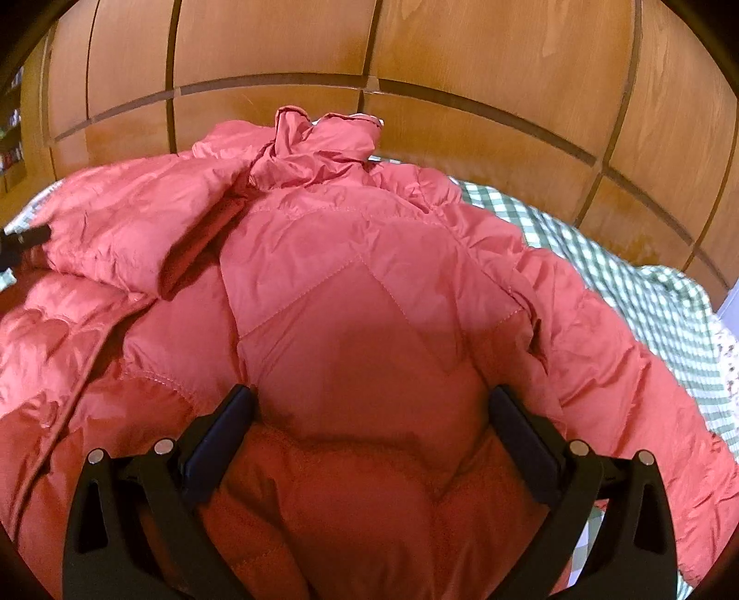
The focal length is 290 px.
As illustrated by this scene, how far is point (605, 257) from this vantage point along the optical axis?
12.21 inches

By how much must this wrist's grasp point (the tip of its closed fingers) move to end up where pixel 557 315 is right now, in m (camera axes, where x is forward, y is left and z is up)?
(0.002, -0.102, 0.033)

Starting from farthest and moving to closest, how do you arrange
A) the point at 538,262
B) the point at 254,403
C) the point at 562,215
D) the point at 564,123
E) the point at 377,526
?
1. the point at 562,215
2. the point at 564,123
3. the point at 538,262
4. the point at 254,403
5. the point at 377,526

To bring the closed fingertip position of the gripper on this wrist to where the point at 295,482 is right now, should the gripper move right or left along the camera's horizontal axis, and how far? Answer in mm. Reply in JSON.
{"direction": "left", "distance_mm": 26}

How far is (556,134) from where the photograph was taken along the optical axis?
0.981ft

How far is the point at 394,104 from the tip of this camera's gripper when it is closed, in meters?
0.392

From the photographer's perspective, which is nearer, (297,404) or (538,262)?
(297,404)

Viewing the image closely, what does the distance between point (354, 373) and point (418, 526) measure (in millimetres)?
65

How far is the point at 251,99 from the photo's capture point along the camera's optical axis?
347 millimetres

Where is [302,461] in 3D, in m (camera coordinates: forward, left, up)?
(0.090, 0.024, -0.055)

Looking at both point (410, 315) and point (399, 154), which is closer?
point (410, 315)

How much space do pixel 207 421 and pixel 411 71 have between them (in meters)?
0.440

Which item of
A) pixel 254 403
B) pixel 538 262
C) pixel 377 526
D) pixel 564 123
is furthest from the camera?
pixel 564 123

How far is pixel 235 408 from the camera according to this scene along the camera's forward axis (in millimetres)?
89

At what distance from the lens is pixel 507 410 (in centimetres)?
9.0

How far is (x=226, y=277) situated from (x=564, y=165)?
0.483 metres

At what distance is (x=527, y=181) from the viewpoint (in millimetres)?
369

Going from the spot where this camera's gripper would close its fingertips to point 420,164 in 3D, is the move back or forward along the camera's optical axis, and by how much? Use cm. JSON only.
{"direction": "forward", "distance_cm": 26.5}

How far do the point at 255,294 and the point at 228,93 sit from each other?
0.459 metres

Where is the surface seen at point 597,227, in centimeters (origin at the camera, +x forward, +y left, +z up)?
(38.1, -42.2, 15.1)

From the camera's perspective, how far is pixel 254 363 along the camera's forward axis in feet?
0.375

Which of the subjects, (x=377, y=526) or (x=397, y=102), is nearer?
(x=377, y=526)

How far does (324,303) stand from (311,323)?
11 millimetres

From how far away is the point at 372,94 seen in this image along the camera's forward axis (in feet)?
1.074

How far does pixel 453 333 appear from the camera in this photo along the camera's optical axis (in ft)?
0.403

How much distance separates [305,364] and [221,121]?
50.6 cm

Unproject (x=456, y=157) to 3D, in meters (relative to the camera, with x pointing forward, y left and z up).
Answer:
(0.373, -0.133, 0.231)
